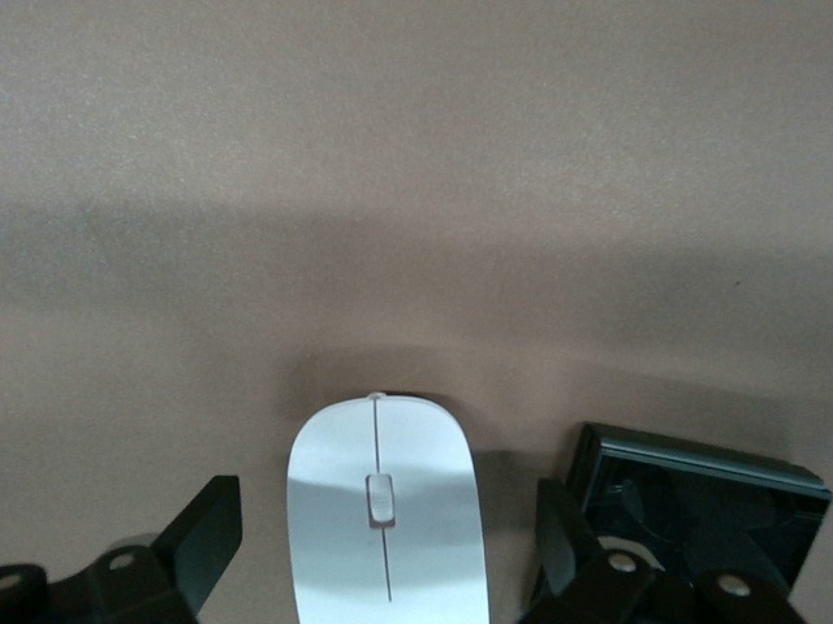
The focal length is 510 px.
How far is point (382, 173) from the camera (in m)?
0.143
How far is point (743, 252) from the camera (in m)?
0.146
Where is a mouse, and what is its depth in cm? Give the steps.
Pixel: (383, 503)
Endpoints: (288, 515), (478, 505)
Apparent size = sqrt((478 - 288)^2 + (515 - 505)^2) = 190 px
Real size: about 5.4 cm
Distance = focal length * real size / apparent size = 510 * 5.4 / 190 = 14.5 cm
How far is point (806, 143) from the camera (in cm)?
14.0
